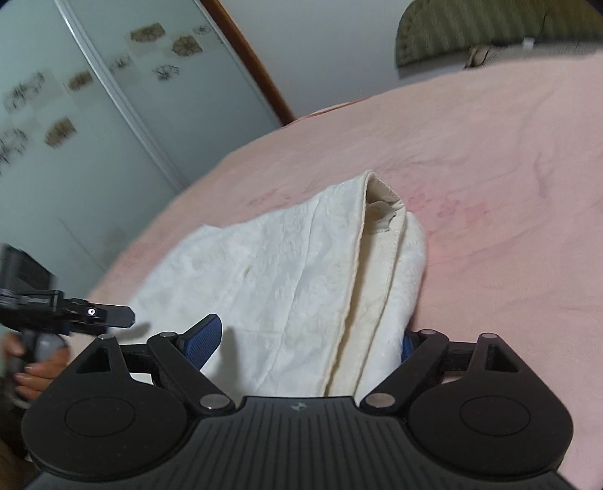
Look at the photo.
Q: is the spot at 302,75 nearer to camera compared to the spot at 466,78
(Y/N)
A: N.
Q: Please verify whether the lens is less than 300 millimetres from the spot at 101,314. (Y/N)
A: Y.
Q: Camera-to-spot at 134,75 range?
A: 881 millimetres.
